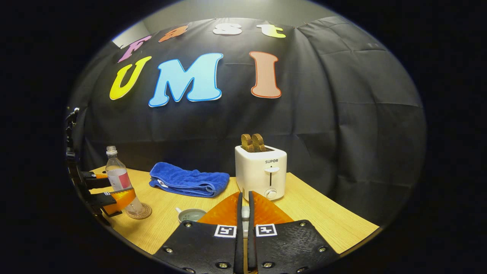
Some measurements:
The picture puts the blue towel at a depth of 39.7 cm.
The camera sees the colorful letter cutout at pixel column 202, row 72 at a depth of 44.9 cm.
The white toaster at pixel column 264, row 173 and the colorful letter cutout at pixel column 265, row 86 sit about 44.9 cm from each other.
